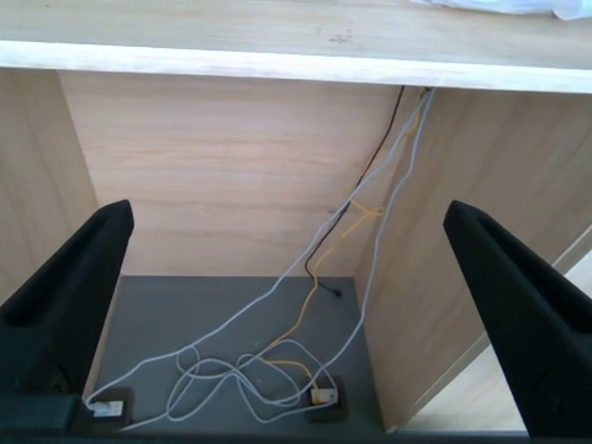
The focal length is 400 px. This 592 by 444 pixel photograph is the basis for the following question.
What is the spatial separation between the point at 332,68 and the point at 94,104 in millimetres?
776

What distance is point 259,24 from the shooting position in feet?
0.96

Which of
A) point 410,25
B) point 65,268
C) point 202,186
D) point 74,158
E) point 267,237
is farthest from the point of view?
point 267,237

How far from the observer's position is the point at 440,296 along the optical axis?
832mm

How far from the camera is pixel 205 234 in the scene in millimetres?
1162

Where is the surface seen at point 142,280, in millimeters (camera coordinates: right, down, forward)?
(-487, 186, 1250)

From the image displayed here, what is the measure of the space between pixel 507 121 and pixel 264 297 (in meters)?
0.84

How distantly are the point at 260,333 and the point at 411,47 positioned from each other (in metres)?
1.02

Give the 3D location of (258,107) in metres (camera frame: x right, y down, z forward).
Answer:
(-0.083, -0.248, 0.885)

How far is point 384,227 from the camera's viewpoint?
110.2cm

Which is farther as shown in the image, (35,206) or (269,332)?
(269,332)

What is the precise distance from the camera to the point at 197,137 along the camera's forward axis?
0.92 meters

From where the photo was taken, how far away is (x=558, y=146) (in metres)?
0.56

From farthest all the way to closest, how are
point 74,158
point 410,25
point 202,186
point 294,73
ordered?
point 202,186 > point 74,158 > point 410,25 > point 294,73

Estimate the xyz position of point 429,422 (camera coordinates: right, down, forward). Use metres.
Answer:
(0.308, 0.465, 0.959)

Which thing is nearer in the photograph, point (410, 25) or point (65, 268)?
point (65, 268)

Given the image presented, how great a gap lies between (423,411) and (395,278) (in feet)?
1.00

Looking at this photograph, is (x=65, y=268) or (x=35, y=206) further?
(x=35, y=206)

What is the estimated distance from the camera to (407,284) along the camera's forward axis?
0.97 m

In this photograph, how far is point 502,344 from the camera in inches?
3.96

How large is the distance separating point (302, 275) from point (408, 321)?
0.45m

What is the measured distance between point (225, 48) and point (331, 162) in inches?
31.26

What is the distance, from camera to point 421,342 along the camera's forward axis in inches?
35.71
